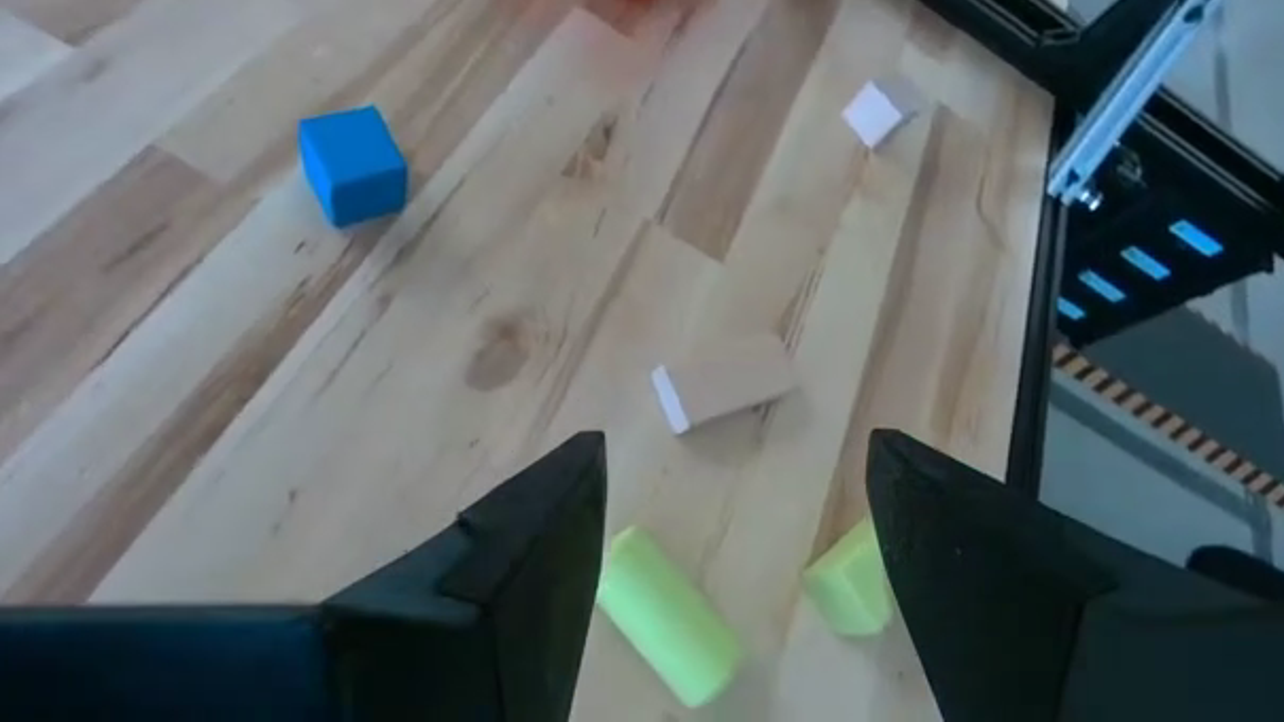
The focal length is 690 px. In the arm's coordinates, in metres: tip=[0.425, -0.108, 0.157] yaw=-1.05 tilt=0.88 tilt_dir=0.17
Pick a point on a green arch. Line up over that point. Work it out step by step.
Green arch: at (849, 580)
Spot straight below the gripper: (536, 590)
Gap right in the image ≈ 0.116 m
Gap up in the image ≈ 0.006 m
Image right, in the arm's axes = (cos(yaw), sin(yaw)) = (cos(-1.05), sin(-1.05)) = (0.498, -0.867)
Image up, in the arm's axes = (-sin(yaw), cos(yaw)) = (0.867, 0.498)
Move = gap right * image right + gap up * image up = 0.116 * (0.498, -0.867) + 0.006 * (0.867, 0.498) = (0.063, -0.098) m
New position = tip + move = (0.425, -0.108) + (0.063, -0.098) = (0.488, -0.206) m
Length of the move = sqrt(0.063^2 + (-0.098)^2) = 0.117 m
Lined up to begin with (within 0.02 m)? 0.117 >= 0.02, so no
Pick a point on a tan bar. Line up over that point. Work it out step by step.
Tan bar: at (720, 385)
Spot straight below the gripper: (536, 590)
Gap right in the image ≈ 0.068 m
Gap up in the image ≈ 0.085 m
Image right, in the arm's axes = (cos(yaw), sin(yaw)) = (cos(-1.05), sin(-1.05)) = (0.498, -0.867)
Image up, in the arm's axes = (-sin(yaw), cos(yaw)) = (0.867, 0.498)
Move = gap right * image right + gap up * image up = 0.068 * (0.498, -0.867) + 0.085 * (0.867, 0.498) = (0.108, -0.017) m
New position = tip + move = (0.425, -0.108) + (0.108, -0.017) = (0.533, -0.125) m
Length of the move = sqrt(0.108^2 + (-0.017)^2) = 0.109 m
Lined up to begin with (within 0.02 m)? 0.109 >= 0.02, so no
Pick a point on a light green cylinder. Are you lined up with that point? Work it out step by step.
Light green cylinder: at (663, 614)
Spot straight below the gripper: (536, 590)
Gap right in the image ≈ 0.041 m
Gap up in the image ≈ -0.009 m
Image right, in the arm's axes = (cos(yaw), sin(yaw)) = (cos(-1.05), sin(-1.05)) = (0.498, -0.867)
Image up, in the arm's axes = (-sin(yaw), cos(yaw)) = (0.867, 0.498)
Move = gap right * image right + gap up * image up = 0.041 * (0.498, -0.867) + (-0.009) * (0.867, 0.498) = (0.013, -0.040) m
New position = tip + move = (0.425, -0.108) + (0.013, -0.040) = (0.438, -0.148) m
Length of the move = sqrt(0.013^2 + (-0.040)^2) = 0.042 m
Lined up (within 0.02 m)? 0.042 >= 0.02, so no
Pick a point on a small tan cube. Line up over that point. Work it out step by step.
Small tan cube: at (871, 111)
Spot straight below the gripper: (536, 590)
Gap right in the image ≈ 0.167 m
Gap up in the image ≈ 0.273 m
Image right, in the arm's axes = (cos(yaw), sin(yaw)) = (cos(-1.05), sin(-1.05)) = (0.498, -0.867)
Image up, in the arm's axes = (-sin(yaw), cos(yaw)) = (0.867, 0.498)
Move = gap right * image right + gap up * image up = 0.167 * (0.498, -0.867) + 0.273 * (0.867, 0.498) = (0.320, -0.009) m
New position = tip + move = (0.425, -0.108) + (0.320, -0.009) = (0.745, -0.117) m
Length of the move = sqrt(0.320^2 + (-0.009)^2) = 0.320 m
Lined up to begin with (within 0.02 m)? 0.320 >= 0.02, so no
